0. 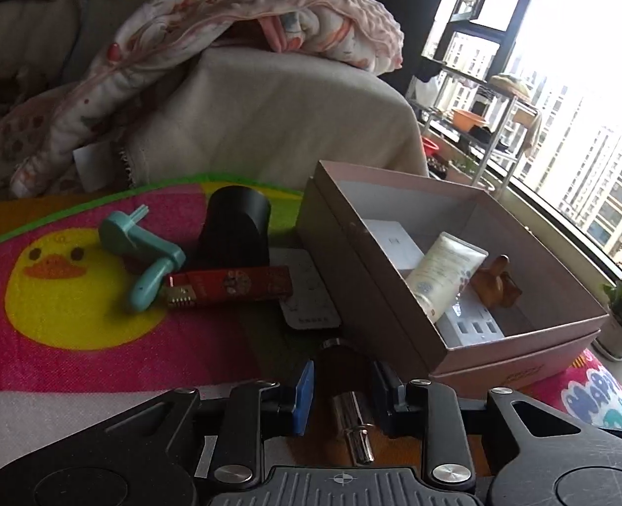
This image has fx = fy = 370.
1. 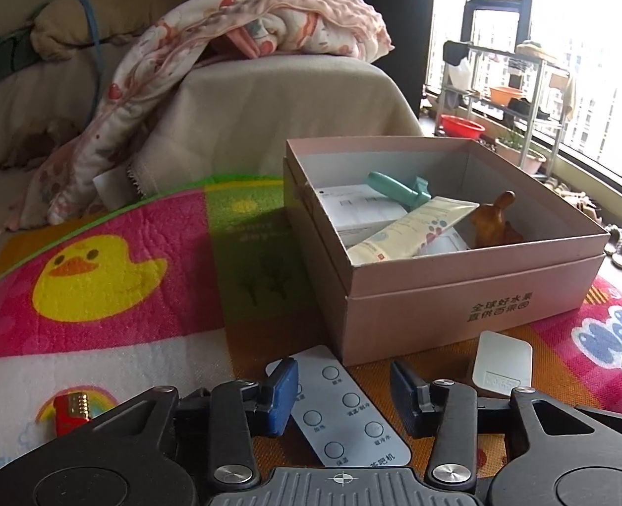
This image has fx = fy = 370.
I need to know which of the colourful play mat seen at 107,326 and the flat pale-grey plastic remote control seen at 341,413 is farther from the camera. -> Probably the colourful play mat.
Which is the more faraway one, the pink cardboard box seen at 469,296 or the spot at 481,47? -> The farther one is the spot at 481,47.
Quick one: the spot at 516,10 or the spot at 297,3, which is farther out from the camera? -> the spot at 516,10
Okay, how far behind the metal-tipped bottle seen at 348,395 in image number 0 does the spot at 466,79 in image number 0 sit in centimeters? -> My estimate is 195.5 centimetres.
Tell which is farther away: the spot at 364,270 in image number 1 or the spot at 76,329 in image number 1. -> the spot at 76,329 in image number 1
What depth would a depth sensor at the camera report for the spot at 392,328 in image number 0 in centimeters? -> Roughly 19.0 centimetres from the viewpoint.
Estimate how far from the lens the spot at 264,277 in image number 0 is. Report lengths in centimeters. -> 23.9 centimetres from the camera.
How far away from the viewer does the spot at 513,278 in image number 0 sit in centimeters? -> I'd say 32.5 centimetres.
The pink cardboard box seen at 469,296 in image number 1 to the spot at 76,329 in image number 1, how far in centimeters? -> Straight line: 24.9 centimetres.
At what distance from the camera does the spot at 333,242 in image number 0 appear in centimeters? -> 25.7 centimetres or so.
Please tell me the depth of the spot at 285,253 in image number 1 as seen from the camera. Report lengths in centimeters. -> 29.2 centimetres or so.
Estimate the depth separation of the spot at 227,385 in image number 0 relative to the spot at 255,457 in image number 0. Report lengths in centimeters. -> 12.4 centimetres behind.
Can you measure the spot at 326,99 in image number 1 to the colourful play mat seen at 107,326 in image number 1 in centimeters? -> Roughly 32.9 centimetres.
